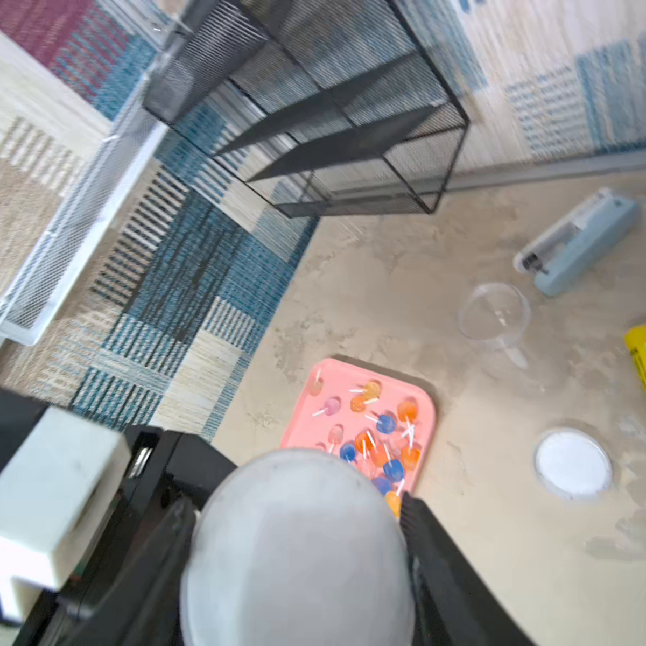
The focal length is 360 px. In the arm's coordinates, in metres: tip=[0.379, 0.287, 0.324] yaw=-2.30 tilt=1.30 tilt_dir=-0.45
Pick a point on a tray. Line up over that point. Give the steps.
Tray: pixel (347, 374)
Where the gripper would land: (300, 526)
Gap right in the picture ≈ -0.185 m (as if seen from straight overhead; perspective puts the point's pixel right of the landing spot)
Gap up in the picture ≈ 0.269 m
Picture right, in the arm's axes = (cos(yaw), sin(yaw)) = (cos(-2.30), sin(-2.30)) = (-0.666, -0.746)
Picture up, in the arm's axes = (-sin(yaw), cos(yaw)) = (0.746, -0.666)
Move = gap right × picture right + gap up × picture up = -0.185 × (-0.666, -0.746) + 0.269 × (0.746, -0.666) = (0.324, -0.041) m
Goal = tip + move = (0.379, 0.287) + (0.324, -0.041) = (0.703, 0.246) m
Length of the move = √(0.324² + (-0.041)²) = 0.327 m
Lined up already (within 0.02 m)? 0.327 ≥ 0.02, so no
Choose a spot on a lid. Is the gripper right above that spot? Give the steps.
Lid: pixel (290, 570)
Where the gripper would land: (300, 526)
Gap right in the picture ≈ 0.009 m (as if seen from straight overhead; perspective puts the point's pixel left of the landing spot)
Gap up in the picture ≈ -0.012 m
Picture right, in the arm's axes = (cos(yaw), sin(yaw)) = (cos(-2.30), sin(-2.30)) = (-0.666, -0.746)
Picture up, in the arm's axes = (-sin(yaw), cos(yaw)) = (0.746, -0.666)
Move = gap right × picture right + gap up × picture up = 0.009 × (-0.666, -0.746) + (-0.012) × (0.746, -0.666) = (-0.015, 0.001) m
Goal = tip + move = (0.379, 0.287) + (-0.015, 0.001) = (0.364, 0.288) m
Length of the move = √((-0.015)² + 0.001²) = 0.015 m
Lined up (within 0.02 m)? 0.015 < 0.02, so yes
